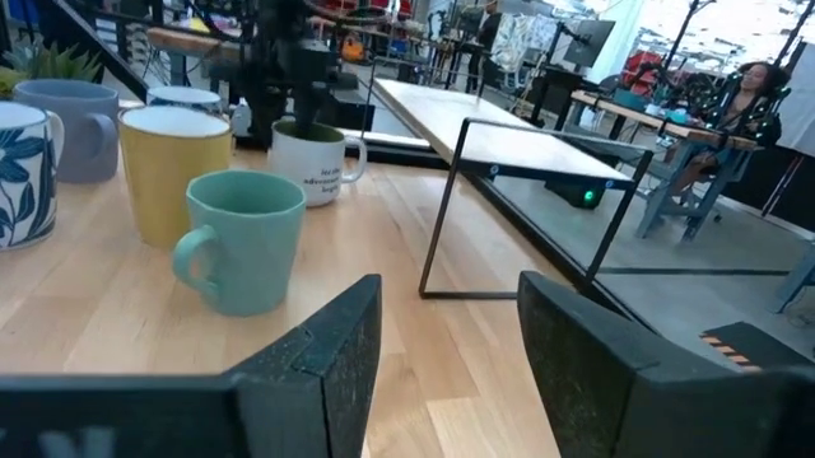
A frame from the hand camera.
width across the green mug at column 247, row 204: 7.8 centimeters.
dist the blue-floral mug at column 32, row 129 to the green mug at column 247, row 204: 16.5 centimeters.
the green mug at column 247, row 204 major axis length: 11.7 centimeters.
